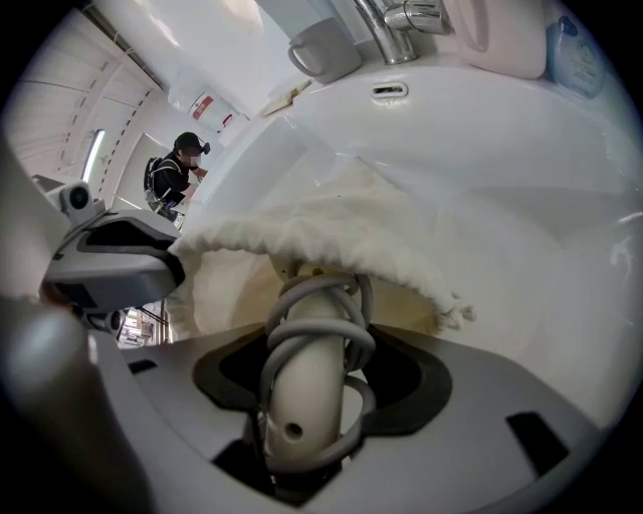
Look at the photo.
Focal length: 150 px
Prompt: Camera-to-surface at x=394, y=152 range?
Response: 19.0 cm

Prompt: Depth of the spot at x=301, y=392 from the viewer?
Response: 4.7 cm

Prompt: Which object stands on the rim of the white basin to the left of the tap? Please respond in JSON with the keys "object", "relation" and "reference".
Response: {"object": "grey mug", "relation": "on", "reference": "rim of the white basin"}

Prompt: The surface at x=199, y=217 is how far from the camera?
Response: 31.8 cm

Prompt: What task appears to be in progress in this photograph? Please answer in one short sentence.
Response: A robotic device appears to be handling a cream-coloured cloth in a white sink.

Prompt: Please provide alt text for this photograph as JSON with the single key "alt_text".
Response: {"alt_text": "Wide-angle view from a robot's wrist over a white washbasin containing pale fabric, with a person in dark clothing and a cap in the background."}

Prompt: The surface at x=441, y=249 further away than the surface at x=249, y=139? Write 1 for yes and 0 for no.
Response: 0

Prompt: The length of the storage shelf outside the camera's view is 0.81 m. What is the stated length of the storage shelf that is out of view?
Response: The stated length is 0.81 m.

